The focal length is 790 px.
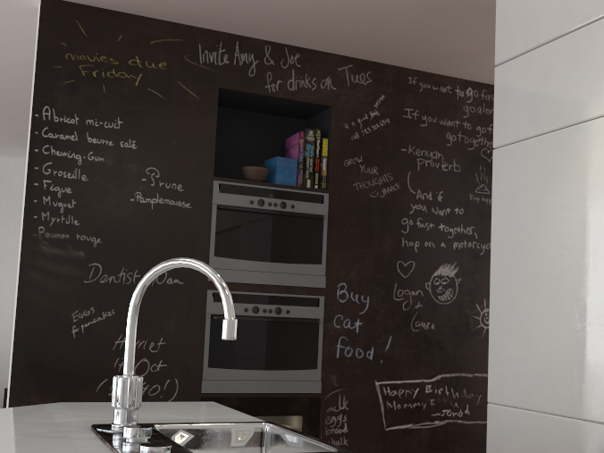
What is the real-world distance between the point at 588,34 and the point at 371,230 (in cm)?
172

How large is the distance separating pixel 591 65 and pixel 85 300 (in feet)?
7.27

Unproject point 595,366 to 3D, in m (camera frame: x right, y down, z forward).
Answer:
(0.87, 0.41, 2.30)

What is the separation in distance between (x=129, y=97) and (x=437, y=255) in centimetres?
173

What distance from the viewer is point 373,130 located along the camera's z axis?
4020mm

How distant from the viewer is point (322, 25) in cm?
361

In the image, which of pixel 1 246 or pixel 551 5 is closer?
pixel 551 5

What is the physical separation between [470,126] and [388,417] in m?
1.60

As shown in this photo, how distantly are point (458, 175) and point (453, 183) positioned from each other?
6cm

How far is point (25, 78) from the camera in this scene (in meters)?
4.68

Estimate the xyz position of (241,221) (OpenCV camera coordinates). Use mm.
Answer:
(-279, -24, 3700)

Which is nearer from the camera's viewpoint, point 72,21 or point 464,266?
point 72,21

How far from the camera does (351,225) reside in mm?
3924

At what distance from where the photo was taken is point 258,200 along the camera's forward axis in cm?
374

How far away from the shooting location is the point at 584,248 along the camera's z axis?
2.39 meters

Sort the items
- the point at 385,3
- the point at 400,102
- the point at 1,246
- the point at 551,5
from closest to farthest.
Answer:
the point at 551,5
the point at 385,3
the point at 400,102
the point at 1,246

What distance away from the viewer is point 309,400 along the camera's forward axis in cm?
374

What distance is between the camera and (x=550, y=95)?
2.60m

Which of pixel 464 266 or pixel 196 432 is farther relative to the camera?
pixel 464 266

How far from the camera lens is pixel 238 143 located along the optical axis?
4.08 metres

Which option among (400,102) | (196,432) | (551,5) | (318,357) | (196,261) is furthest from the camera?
(400,102)

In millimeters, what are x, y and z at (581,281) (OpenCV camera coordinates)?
(854, 169, 2387)

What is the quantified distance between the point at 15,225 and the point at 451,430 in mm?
4638
